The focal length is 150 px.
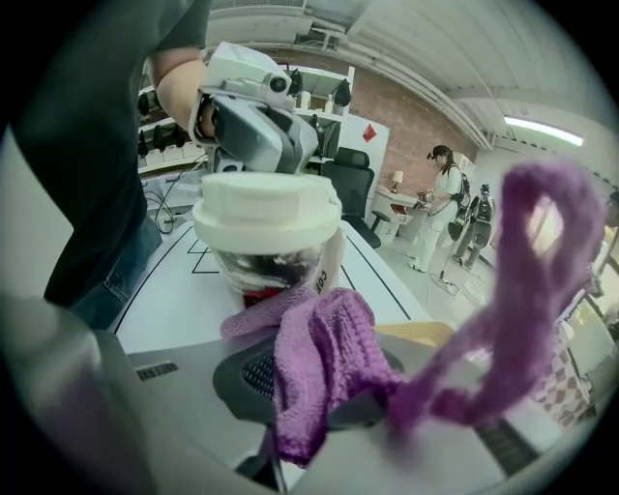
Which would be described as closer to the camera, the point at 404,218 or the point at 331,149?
the point at 331,149

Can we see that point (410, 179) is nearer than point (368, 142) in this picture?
No

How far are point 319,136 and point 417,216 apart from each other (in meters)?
2.25

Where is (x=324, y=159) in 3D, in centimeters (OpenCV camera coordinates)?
(13.9, -94.0, 134.7)

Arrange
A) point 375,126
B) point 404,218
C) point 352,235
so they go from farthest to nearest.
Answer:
point 404,218
point 375,126
point 352,235

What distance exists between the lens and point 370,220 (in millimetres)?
2190

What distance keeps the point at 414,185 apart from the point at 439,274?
1790mm

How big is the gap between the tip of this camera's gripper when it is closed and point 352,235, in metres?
0.46

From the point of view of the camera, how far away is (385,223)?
214.6 centimetres

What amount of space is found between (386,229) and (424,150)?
1809 millimetres

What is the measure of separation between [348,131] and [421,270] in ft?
6.53

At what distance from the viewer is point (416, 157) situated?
2094 mm

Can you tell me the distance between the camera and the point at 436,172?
7.642 feet

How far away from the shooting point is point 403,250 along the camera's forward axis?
2.25 m

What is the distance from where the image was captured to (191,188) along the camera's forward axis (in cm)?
125.4

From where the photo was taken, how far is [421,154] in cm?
206.5

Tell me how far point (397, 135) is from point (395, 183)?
0.82m

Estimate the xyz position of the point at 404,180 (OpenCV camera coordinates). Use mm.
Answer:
(1773, -1341, 2338)

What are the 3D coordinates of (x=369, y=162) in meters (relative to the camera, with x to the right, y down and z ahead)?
(0.685, -1.025, 1.485)

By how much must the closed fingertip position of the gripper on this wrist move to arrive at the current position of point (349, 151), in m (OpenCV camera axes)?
(0.404, -1.077, 1.200)

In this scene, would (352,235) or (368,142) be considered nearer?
(352,235)

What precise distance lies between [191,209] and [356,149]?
1.96m

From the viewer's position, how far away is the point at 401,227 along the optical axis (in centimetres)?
260.8

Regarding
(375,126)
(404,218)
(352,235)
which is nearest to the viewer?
(352,235)

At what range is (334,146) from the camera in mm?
1392
